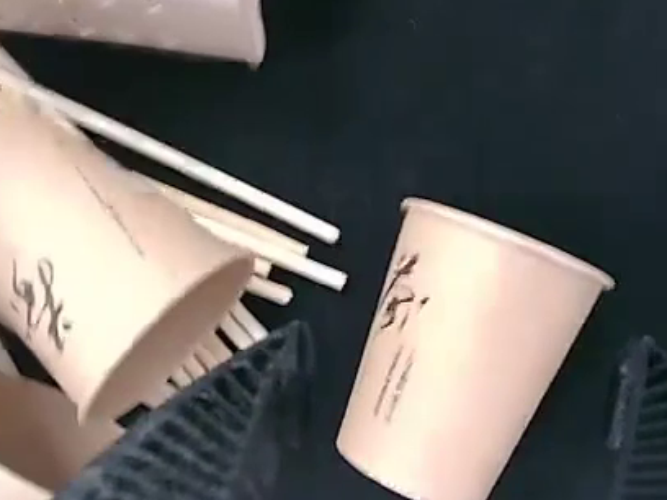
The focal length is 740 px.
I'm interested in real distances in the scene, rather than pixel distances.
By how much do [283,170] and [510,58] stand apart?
9.9 centimetres

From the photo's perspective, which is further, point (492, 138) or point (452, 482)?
point (492, 138)

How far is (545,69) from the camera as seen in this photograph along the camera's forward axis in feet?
0.942

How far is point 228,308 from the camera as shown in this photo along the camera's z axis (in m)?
0.265

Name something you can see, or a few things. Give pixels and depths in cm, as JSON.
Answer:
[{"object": "lone paper cup", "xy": [474, 394], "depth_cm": 22.4}]

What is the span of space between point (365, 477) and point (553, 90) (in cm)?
16.5

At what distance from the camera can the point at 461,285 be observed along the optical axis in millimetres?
221

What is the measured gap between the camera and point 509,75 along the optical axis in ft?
0.943

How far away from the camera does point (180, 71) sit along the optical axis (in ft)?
0.962

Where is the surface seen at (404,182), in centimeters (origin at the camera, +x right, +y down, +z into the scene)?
(2.8, -2.6, 28.6)

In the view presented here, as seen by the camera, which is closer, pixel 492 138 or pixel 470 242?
pixel 470 242

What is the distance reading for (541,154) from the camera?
0.933 ft

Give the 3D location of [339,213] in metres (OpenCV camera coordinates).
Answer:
(0.002, -0.014, 0.286)

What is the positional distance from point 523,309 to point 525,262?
0.015 metres

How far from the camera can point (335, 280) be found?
0.926 feet

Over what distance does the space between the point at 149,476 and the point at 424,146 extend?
0.693ft

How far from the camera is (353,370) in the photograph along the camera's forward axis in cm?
28.1
